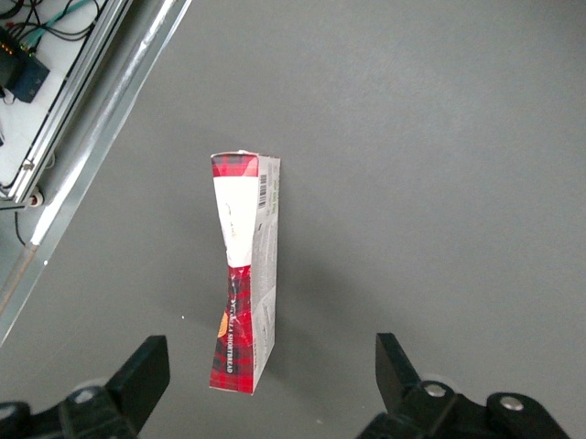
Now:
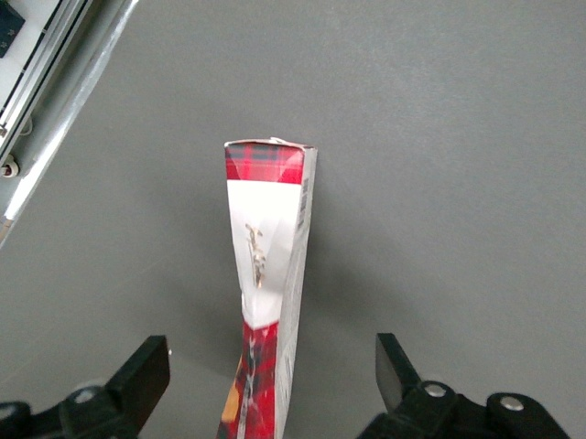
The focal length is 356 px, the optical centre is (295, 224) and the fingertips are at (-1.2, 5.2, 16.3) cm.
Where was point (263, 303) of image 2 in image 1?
[238, 252]
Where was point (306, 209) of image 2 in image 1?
[267, 196]
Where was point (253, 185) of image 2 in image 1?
[229, 179]
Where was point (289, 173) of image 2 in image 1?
[250, 170]
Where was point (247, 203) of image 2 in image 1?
[226, 190]
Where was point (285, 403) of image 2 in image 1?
[263, 336]
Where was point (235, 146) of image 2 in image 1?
[217, 157]
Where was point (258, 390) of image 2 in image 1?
[239, 311]
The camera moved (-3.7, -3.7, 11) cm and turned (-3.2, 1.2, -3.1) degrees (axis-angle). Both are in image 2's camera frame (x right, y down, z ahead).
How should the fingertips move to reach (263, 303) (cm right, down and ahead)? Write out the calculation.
Match in image 1: (238, 252)
Lens distortion: small
Corrected for the turn = (238, 252) rotated by (3.2, -1.2, 3.1) degrees = (230, 229)
Disparity in y = 229 - 303 = -74 px
Pixels from centre = 229 - 224 = 5 px
Depth = (focal length · move down - pixels from centre · move ahead) / disparity = (356 · (-3.7) - 5 · 11) / (-74) = (-1317.2 - 55) / (-74) = -1372.2 / (-74) = 18.5 cm
Right of the camera = (x - centre x) · depth / focal length = (263 - 295) · 18.5 / 356 = -1.7 cm
Down from the camera = (y - centre y) · depth / focal length = (303 - 224) · 18.5 / 356 = 4.1 cm
Offset = (right, down, depth) - fingertips = (-1.7, 4.1, 18.5) - (-1.2, 5.2, 16.3) = (-0.5, -1.1, 2.2) cm
Between the fingers? no
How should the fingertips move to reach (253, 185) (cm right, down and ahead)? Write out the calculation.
Match in image 1: (229, 179)
Lens distortion: small
Corrected for the turn = (229, 179) rotated by (3.2, -1.2, 3.1) degrees = (224, 155)
Disparity in y = 155 - 185 = -30 px
Pixels from centre = 155 - 224 = -69 px
Depth = (focal length · move down - pixels from centre · move ahead) / disparity = (356 · (-3.7) - (-69) · 11) / (-30) = (-1317.2 - (-759)) / (-30) = -558.2 / (-30) = 18.6 cm
Right of the camera = (x - centre x) · depth / focal length = (253 - 295) · 18.6 / 356 = -2.2 cm
Down from the camera = (y - centre y) · depth / focal length = (185 - 224) · 18.6 / 356 = -2.0 cm
Offset = (right, down, depth) - fingertips = (-2.2, -2.0, 18.6) - (-1.2, 5.2, 16.3) = (-1.0, -7.2, 2.3) cm
Between the fingers? no
